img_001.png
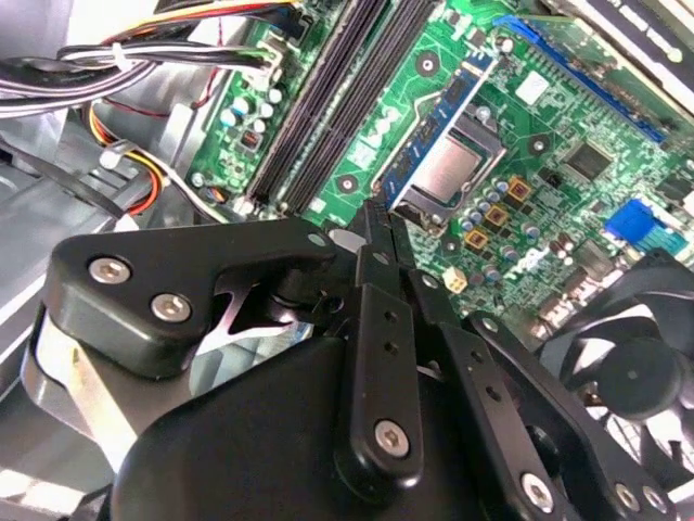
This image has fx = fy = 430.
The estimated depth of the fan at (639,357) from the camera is 18.7cm.
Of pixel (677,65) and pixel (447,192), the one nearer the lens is pixel (677,65).
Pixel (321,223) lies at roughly 26.0cm from the camera.
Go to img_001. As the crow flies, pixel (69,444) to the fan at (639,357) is 27.1cm.
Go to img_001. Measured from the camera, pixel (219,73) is 22.7cm away.
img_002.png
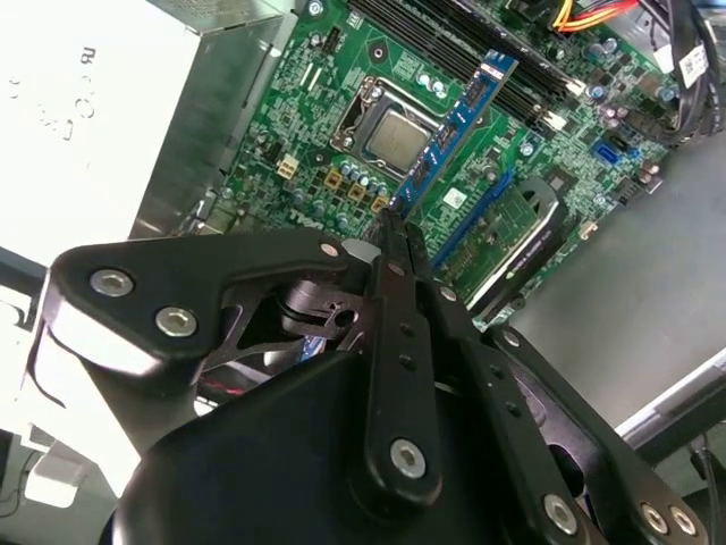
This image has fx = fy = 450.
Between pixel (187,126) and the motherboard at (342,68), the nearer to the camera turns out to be pixel (187,126).
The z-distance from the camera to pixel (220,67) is 18.2cm.
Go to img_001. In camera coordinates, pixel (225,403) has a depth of 6.6cm.
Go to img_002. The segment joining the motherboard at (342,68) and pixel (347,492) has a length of 25.9cm.
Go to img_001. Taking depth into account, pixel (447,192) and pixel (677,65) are 11.4cm apart.
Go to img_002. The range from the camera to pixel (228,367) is 20.9cm.
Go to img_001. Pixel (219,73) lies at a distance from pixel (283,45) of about 4.7cm.
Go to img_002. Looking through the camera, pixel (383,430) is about 6.8cm away.
